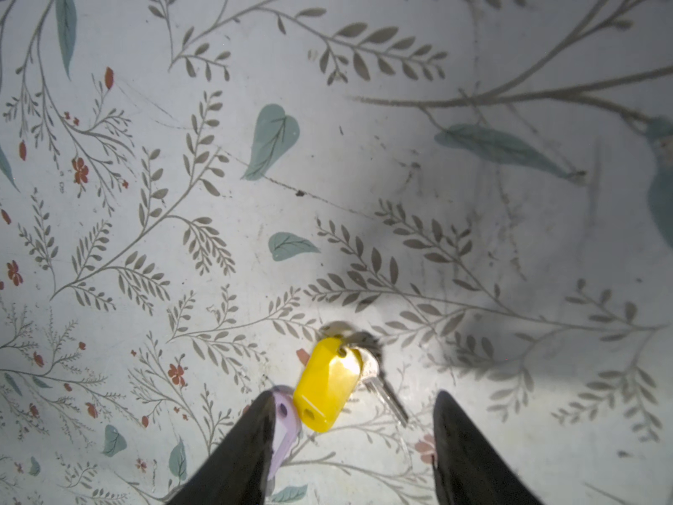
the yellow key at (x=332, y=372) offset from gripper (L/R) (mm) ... left by 11
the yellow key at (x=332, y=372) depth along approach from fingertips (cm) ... 2
